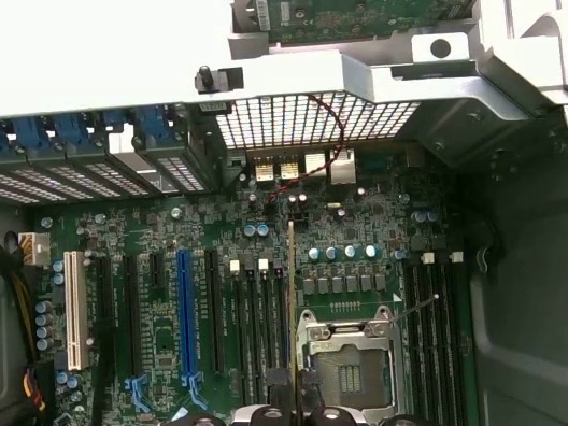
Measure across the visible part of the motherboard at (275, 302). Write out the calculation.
Real span ≈ 32.0 cm
Edge pixels: (37, 318), (467, 290)
Span in the image = √((467 − 37)² + (318 − 290)²) = 431 px
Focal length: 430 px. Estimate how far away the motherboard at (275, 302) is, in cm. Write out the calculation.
Distance from the camera = focal length × real span / span in the image = 430 × 32.0 / 431 = 31.9 cm
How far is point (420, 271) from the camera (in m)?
0.31
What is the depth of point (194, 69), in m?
0.17
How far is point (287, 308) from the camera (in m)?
0.32
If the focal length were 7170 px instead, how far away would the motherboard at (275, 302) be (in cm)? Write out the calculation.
Distance from the camera = focal length × real span / span in the image = 7170 × 32.0 / 431 = 532.3 cm
